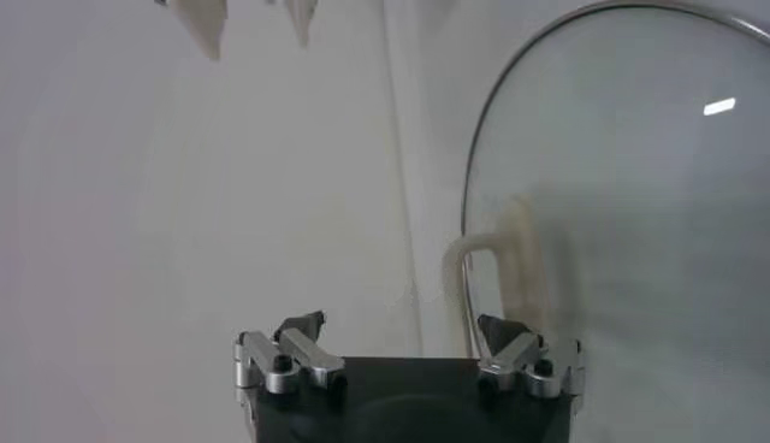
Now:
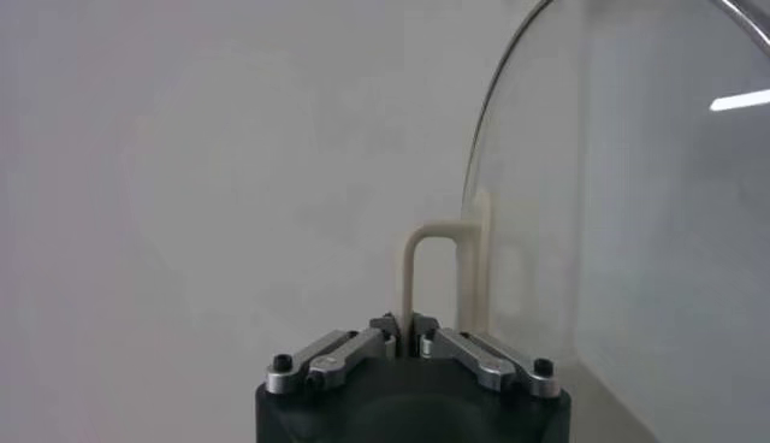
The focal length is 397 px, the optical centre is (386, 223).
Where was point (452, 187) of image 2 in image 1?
[270, 225]
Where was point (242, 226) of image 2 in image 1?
[17, 302]
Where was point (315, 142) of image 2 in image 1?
[104, 193]
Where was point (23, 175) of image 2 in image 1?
out of view
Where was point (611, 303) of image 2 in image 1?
[436, 326]
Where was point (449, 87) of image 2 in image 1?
[251, 121]
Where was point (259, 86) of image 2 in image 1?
[24, 135]
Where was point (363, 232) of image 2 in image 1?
[175, 288]
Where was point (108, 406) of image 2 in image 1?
out of view
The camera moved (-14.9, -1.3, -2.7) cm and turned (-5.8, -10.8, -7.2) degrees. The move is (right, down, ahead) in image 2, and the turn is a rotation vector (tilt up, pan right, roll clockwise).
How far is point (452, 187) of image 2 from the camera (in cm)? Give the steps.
In image 1: (270, 225)
Lens distortion: small
Corrected for the turn = (270, 225) rotated by (5.8, 10.8, 7.2) degrees = (350, 176)
Disparity in x = 350 - 452 = -102 px
Pixels from centre = 350 - 386 = -36 px
Depth = (focal length * move right - pixels from centre * move ahead) / disparity = (397 * (-14.9) - (-36) * (-2.7)) / (-102) = (-5915.3 - 97.2) / (-102) = -6012.5 / (-102) = 58.9 cm
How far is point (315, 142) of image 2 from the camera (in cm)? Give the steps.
In image 1: (104, 193)
Lens distortion: small
Corrected for the turn = (104, 193) rotated by (5.8, 10.8, 7.2) degrees = (208, 130)
Disparity in x = 208 - 315 = -107 px
Pixels from centre = 208 - 386 = -178 px
Depth = (focal length * move right - pixels from centre * move ahead) / disparity = (397 * (-14.9) - (-178) * (-2.7)) / (-107) = (-5915.3 - 480.6) / (-107) = -6395.9 / (-107) = 59.8 cm
